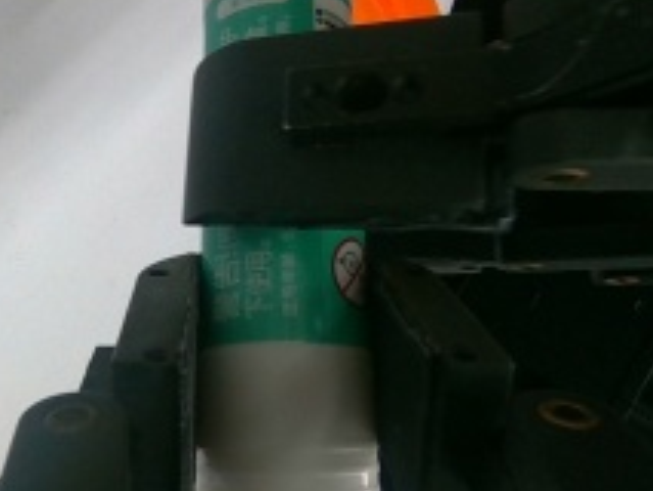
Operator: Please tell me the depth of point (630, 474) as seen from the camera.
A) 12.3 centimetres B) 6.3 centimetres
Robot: B)
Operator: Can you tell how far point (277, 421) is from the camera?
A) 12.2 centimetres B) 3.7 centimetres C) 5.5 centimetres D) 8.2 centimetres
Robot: D)
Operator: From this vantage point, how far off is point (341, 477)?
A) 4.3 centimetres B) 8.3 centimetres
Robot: B)
